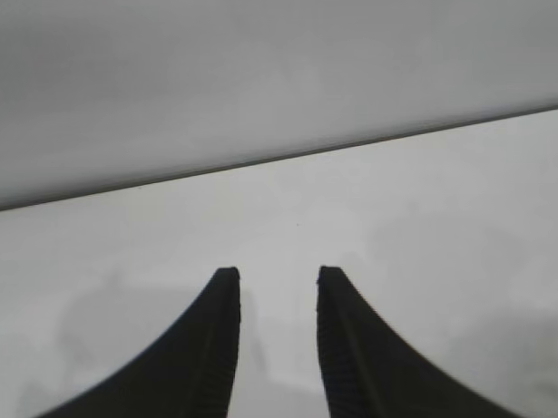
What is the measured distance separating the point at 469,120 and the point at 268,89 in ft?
0.563

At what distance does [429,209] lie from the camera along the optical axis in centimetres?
30.1

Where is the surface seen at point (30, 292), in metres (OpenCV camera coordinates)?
(-0.139, 0.046, 0.265)

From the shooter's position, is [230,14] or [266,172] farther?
[266,172]

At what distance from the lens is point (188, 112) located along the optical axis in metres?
0.251

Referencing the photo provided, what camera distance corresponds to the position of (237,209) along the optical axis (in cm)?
28.9

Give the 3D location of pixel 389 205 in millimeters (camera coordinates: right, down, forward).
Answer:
(71, -2, 300)

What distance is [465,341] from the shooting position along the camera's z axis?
0.913ft

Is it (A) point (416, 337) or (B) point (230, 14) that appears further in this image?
(A) point (416, 337)

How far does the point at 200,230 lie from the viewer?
0.283m

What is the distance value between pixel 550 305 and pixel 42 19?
0.997 feet

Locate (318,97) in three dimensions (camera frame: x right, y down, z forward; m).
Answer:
(0.023, -0.064, 0.268)

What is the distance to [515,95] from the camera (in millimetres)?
323

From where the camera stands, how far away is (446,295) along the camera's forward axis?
28.5cm

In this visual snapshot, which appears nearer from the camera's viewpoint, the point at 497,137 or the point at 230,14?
the point at 230,14

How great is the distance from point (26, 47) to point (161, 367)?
0.162 metres

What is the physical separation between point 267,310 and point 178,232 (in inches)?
2.76

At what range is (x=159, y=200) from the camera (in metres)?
0.286

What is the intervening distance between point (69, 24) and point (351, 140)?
0.197 metres

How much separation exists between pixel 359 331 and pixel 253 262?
194 mm

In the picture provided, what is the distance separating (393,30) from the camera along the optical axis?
227 millimetres
